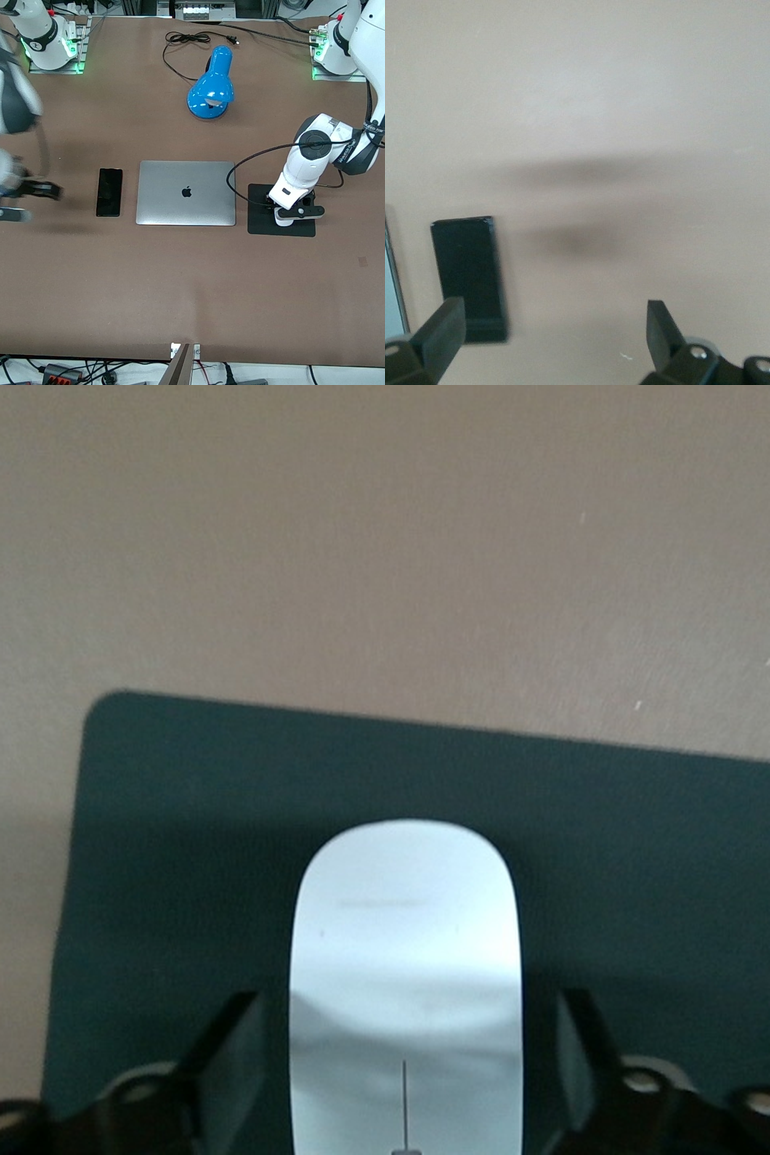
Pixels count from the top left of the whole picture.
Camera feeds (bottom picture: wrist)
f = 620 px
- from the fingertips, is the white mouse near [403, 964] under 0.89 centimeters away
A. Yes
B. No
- B
